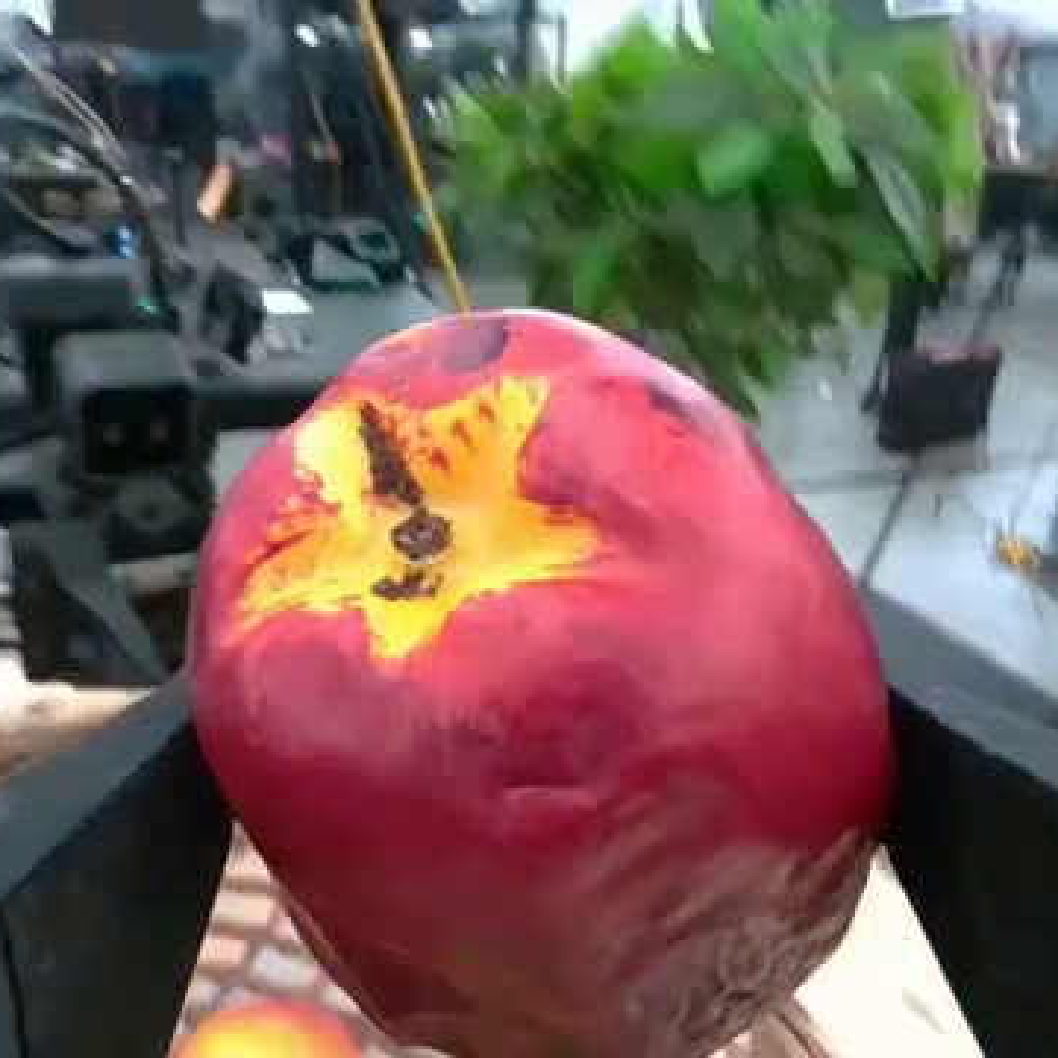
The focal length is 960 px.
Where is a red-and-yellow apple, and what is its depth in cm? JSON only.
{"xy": [539, 677], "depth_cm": 7.4}
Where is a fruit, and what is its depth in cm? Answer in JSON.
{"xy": [248, 794], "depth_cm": 8.3}
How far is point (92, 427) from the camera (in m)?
0.35
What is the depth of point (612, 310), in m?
0.44
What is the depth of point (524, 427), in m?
0.08
